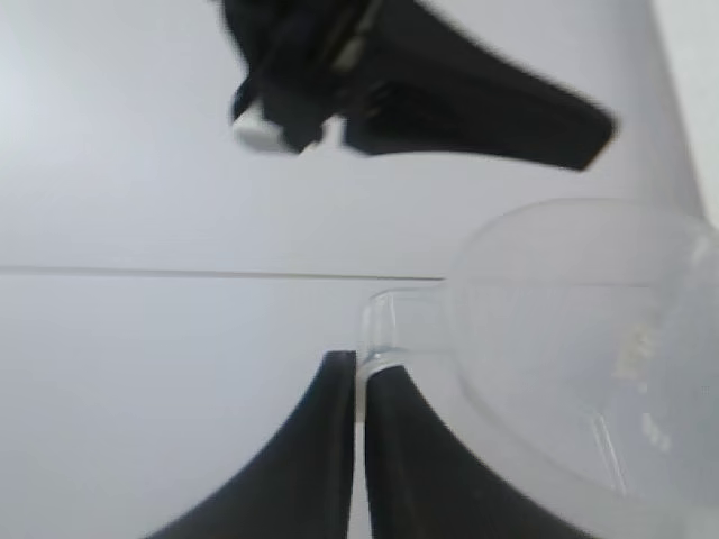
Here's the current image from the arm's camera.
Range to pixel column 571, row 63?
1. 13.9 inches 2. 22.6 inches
2. 22.6 inches

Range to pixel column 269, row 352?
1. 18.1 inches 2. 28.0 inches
1. 18.1 inches

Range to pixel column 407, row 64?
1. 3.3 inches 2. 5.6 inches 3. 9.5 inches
2. 5.6 inches

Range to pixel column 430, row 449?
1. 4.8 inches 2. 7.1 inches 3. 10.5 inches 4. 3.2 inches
4. 3.2 inches

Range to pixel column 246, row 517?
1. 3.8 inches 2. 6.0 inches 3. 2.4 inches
3. 2.4 inches

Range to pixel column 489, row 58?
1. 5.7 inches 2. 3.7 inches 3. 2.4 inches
1. 5.7 inches

